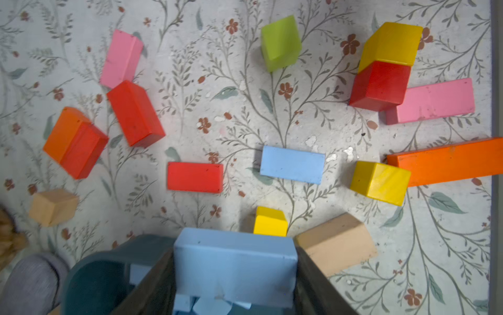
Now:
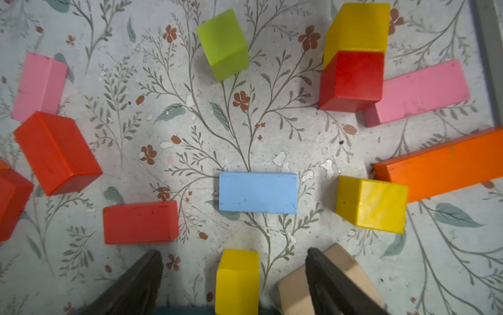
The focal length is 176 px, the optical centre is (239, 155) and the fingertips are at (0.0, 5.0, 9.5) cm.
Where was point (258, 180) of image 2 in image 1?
[293, 155]
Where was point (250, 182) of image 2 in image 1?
[287, 155]
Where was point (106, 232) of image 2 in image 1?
[168, 180]
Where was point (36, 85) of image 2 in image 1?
[121, 57]
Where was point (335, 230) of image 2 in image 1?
[347, 202]
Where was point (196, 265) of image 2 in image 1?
[233, 215]
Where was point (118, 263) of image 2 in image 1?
[172, 206]
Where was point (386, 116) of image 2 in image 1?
[403, 117]
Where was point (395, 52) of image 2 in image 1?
[420, 65]
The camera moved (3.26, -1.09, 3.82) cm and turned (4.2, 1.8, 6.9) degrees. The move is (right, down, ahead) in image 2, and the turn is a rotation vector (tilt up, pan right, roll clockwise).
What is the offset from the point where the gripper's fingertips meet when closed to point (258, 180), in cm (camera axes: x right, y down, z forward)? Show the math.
Same point in image 1: (293, 155)
Lens distortion: small
With the camera's turn undone = (293, 155) rotated by (-4.2, -1.8, -6.9) degrees = (287, 162)
Parallax in x = 287 - 258 = 29 px
Pixels from centre = 287 - 239 = 48 px
Depth = (focal length × move right - pixels from centre × move ahead) / parallax = (176 × 3.26 - 48 × 3.82) / 29 = (573.76 - 183.36) / 29 = 390.4 / 29 = 13.5 cm
Right of the camera = (x - centre x) × depth / focal length = (258 - 239) × 13.5 / 176 = 1.5 cm
Down from the camera = (y - centre y) × depth / focal length = (180 - 155) × 13.5 / 176 = 1.9 cm
From the fingertips = (right, down, depth) - fingertips = (1.5, 1.9, 13.5) - (0.0, 5.0, 9.5) = (1.5, -3.1, 4.0) cm
Between the fingers? no
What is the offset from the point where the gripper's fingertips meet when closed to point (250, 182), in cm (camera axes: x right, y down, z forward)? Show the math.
Same point in image 1: (287, 155)
Lens distortion: small
With the camera's turn undone = (287, 155) rotated by (-4.2, -1.8, -6.9) degrees = (282, 162)
Parallax in x = 282 - 250 = 32 px
Pixels from centre = 282 - 239 = 43 px
Depth = (focal length × move right - pixels from centre × move ahead) / parallax = (176 × 3.26 - 43 × 3.82) / 32 = (573.76 - 164.26) / 32 = 409.5 / 32 = 12.8 cm
Right of the camera ≈ 0.8 cm
Down from the camera ≈ 1.8 cm
From the fingertips = (right, down, depth) - fingertips = (0.8, 1.8, 12.8) - (0.0, 5.0, 9.5) = (0.8, -3.2, 3.3) cm
Between the fingers? no
